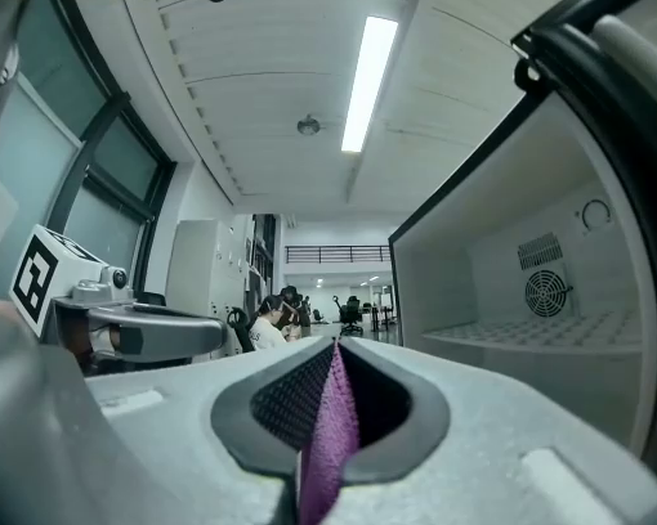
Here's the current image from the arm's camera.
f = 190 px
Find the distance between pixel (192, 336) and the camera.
0.13 meters.
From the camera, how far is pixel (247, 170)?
2.41 meters.
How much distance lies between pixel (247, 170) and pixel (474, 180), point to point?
2.83 meters.
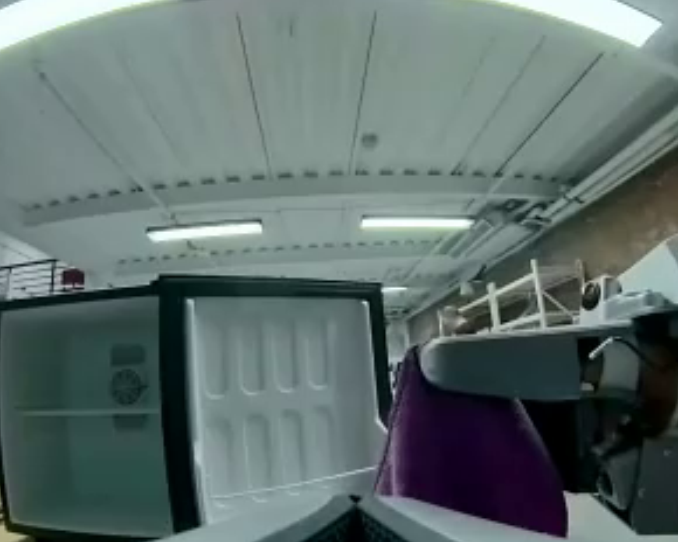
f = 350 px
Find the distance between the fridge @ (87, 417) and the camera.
0.68 meters.
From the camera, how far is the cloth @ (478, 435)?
0.14 meters.
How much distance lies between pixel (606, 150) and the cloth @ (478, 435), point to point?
3.94 meters.
